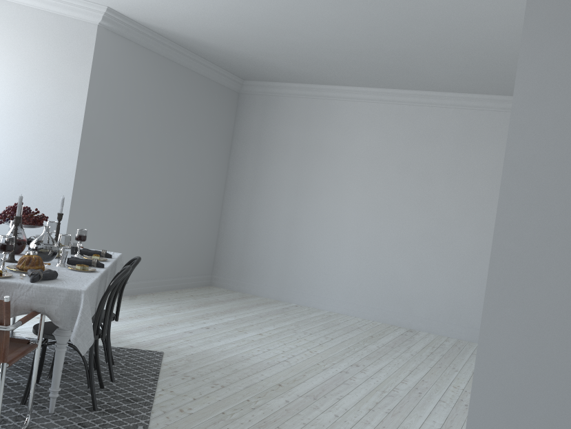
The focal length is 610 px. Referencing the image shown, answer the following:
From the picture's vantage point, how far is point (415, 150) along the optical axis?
28.6 ft

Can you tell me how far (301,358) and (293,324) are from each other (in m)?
1.66

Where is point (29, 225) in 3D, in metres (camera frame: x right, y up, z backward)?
(-2.00, -0.08, -4.81)

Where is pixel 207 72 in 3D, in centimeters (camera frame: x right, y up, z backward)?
(-114, 207, -887)

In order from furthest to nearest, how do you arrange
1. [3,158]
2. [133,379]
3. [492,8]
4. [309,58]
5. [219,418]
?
[309,58]
[3,158]
[492,8]
[133,379]
[219,418]

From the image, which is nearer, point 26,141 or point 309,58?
point 26,141

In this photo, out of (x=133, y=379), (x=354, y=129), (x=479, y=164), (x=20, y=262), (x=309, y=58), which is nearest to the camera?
(x=20, y=262)

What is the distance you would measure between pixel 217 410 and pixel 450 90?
18.9 ft

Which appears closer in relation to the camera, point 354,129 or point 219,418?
point 219,418

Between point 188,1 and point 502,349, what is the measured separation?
5109 mm

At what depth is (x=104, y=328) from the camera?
4051 millimetres

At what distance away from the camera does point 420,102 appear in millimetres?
8684

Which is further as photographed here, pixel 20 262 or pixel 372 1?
pixel 372 1

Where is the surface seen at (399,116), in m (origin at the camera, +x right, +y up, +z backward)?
(1.66, 1.42, -8.84)

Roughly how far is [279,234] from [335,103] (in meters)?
2.19

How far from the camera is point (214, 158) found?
951 cm

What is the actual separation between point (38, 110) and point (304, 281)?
457 centimetres

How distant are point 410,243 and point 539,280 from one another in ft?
22.3

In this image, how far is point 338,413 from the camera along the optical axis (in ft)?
14.9

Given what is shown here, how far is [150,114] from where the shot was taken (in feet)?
25.9

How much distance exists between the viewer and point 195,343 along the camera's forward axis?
6.00 meters

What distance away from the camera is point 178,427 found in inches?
151

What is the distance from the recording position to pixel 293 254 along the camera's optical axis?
30.9ft
